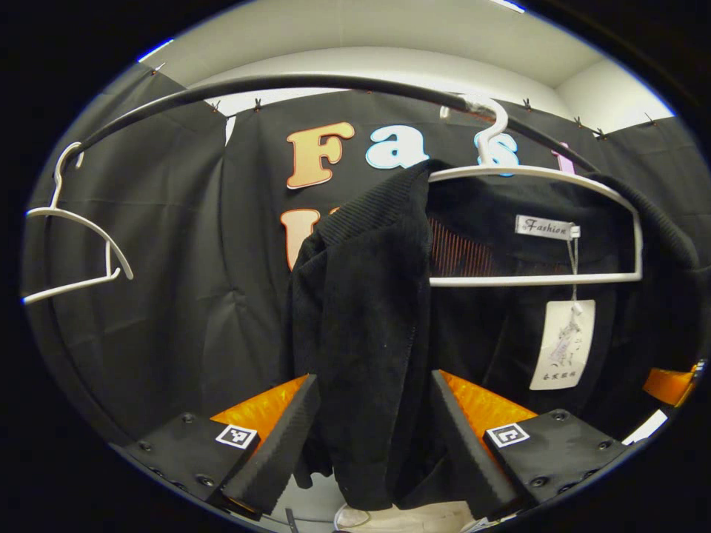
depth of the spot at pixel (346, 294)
Its depth is about 17.7 cm.

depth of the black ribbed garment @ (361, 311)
Its depth is about 17.0 cm.

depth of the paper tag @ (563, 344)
Its depth is about 11.7 cm.

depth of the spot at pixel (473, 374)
Its depth is about 16.8 cm.

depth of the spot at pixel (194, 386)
Its depth is about 60.3 cm.

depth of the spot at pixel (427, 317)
Its depth is about 16.4 cm.

